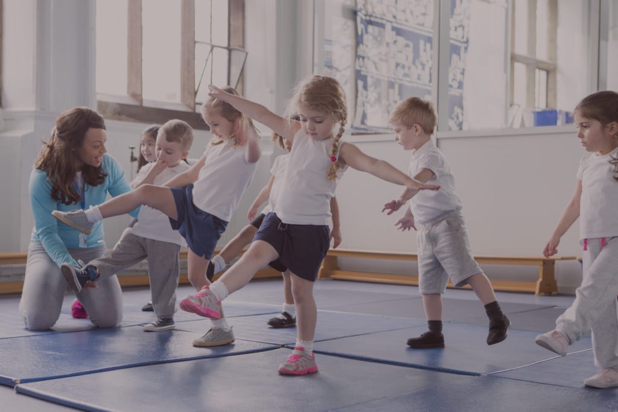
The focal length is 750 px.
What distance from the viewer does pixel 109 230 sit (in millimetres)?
6434

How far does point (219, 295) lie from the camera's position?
2639 mm

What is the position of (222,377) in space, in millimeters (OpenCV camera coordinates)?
(-307, 610, 2645)

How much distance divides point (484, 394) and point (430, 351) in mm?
789

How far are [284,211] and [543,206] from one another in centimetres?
386

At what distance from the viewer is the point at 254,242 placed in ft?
9.44

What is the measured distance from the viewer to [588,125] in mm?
2686

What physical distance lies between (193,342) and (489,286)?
53.2 inches

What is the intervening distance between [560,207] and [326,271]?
90.4 inches

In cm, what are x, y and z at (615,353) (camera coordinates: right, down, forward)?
(106, 51, 257)

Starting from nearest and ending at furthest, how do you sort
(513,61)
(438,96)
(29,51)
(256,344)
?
(256,344), (29,51), (438,96), (513,61)

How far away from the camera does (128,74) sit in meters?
6.99

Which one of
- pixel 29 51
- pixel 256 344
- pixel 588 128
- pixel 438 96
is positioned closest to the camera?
pixel 588 128

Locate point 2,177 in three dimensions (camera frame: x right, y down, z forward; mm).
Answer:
(-2345, -221, 5699)

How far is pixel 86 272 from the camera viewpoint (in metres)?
3.47

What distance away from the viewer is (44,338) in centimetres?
343

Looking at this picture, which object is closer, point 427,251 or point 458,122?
point 427,251

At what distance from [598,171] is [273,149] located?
5188 mm

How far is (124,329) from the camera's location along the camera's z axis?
376 cm

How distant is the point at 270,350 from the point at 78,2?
398 cm

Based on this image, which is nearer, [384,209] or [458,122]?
[384,209]

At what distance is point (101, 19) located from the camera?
678 centimetres

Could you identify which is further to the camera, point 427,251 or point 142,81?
point 142,81
